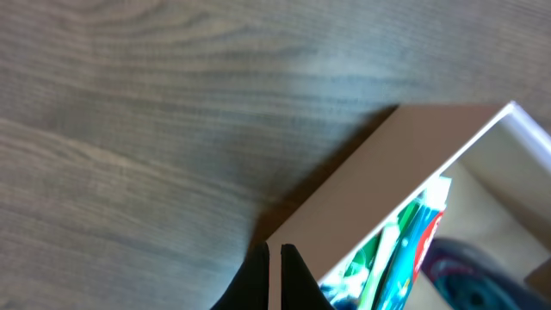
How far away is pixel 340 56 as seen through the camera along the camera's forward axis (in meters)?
0.21

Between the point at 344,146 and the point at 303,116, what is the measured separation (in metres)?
0.04

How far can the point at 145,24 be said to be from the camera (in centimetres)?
20.9

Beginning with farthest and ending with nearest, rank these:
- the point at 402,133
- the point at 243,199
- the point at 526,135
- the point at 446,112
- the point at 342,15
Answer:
1. the point at 243,199
2. the point at 342,15
3. the point at 402,133
4. the point at 446,112
5. the point at 526,135

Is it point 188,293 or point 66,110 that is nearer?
point 66,110

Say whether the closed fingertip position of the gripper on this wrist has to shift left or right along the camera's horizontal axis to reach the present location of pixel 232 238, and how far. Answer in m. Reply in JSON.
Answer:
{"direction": "left", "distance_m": 0.036}

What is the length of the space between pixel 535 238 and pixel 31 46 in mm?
431

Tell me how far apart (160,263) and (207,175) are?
0.09m

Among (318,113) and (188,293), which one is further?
(188,293)

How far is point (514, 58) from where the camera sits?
8.16 inches

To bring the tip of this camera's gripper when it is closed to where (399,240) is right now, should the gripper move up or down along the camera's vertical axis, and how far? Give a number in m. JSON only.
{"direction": "down", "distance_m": 0.033}

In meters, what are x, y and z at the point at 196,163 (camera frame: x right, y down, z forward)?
(-0.064, 0.006, 0.226)

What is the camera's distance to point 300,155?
0.735ft

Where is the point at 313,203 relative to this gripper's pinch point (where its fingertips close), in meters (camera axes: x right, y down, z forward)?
(0.029, 0.002, 0.114)

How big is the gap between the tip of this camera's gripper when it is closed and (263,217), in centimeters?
14.0

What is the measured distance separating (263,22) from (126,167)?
15.8cm

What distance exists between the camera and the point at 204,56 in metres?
0.21

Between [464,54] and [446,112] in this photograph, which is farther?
[464,54]

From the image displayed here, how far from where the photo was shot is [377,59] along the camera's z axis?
21.0cm

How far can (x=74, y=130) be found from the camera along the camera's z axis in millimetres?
223

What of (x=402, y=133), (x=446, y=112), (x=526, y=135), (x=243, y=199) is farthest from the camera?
(x=243, y=199)

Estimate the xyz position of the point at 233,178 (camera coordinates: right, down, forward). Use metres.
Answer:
(-0.034, 0.018, 0.228)

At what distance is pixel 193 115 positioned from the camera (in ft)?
0.72

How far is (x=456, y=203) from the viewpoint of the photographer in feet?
0.74

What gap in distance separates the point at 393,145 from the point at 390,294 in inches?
5.14

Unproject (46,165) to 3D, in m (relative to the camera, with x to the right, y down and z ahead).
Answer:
(-0.190, 0.008, 0.229)

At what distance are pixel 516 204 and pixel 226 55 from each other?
243 millimetres
